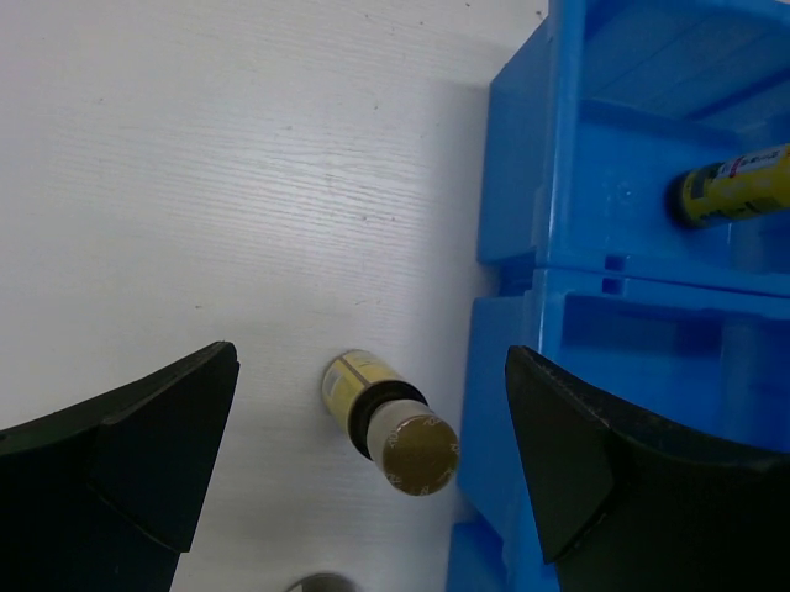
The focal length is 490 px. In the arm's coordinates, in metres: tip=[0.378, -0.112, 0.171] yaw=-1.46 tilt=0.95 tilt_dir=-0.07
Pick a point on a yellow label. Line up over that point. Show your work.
Yellow label: at (358, 369)
Where the gripper would land: (316, 338)
Gap right in the picture ≈ 0.016 m
Gap up in the picture ≈ -0.015 m
Picture right, in the arm's axes = (cos(yaw), sin(yaw)) = (cos(-1.46), sin(-1.46)) = (0.111, -0.994)
Picture up, in the arm's axes = (-sin(yaw), cos(yaw)) = (0.994, 0.111)
Move = gap right × picture right + gap up × picture up = 0.016 × (0.111, -0.994) + (-0.015) × (0.994, 0.111) = (-0.013, -0.018) m
Goal = tip + move = (0.378, -0.112) + (-0.013, -0.018) = (0.365, -0.130) m
Distance to move = √((-0.013)² + (-0.018)²) = 0.022 m
Already lined up (within 0.02 m)? 0.022 ≥ 0.02, so no
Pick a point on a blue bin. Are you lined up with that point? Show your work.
Blue bin: at (626, 95)
Where the gripper would land: (316, 338)
Gap right in the picture ≈ 0.209 m
Gap up in the picture ≈ 0.167 m
Picture right, in the arm's axes = (cos(yaw), sin(yaw)) = (cos(-1.46), sin(-1.46)) = (0.111, -0.994)
Picture up, in the arm's axes = (-sin(yaw), cos(yaw)) = (0.994, 0.111)
Move = gap right × picture right + gap up × picture up = 0.209 × (0.111, -0.994) + 0.167 × (0.994, 0.111) = (0.189, -0.189) m
Goal = tip + move = (0.378, -0.112) + (0.189, -0.189) = (0.567, -0.301) m
Distance to move = √(0.189² + (-0.189)²) = 0.267 m
Lined up (within 0.02 m)? 0.267 ≥ 0.02, so no
